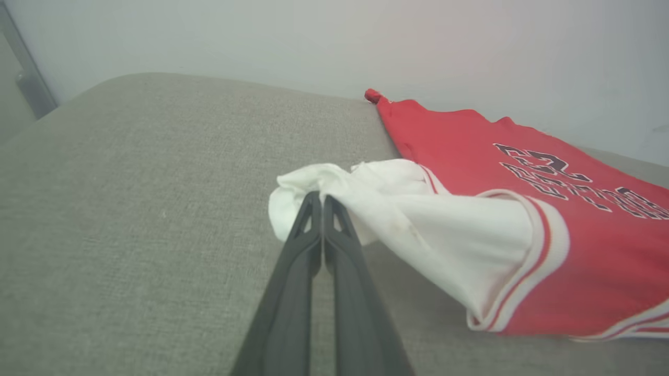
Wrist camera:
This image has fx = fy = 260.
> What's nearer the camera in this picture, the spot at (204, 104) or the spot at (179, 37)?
the spot at (204, 104)
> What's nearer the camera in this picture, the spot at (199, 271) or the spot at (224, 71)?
the spot at (199, 271)
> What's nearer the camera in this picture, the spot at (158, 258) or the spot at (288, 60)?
the spot at (158, 258)
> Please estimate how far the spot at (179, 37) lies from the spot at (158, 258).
49.6cm
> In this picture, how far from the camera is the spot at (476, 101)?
54.6cm
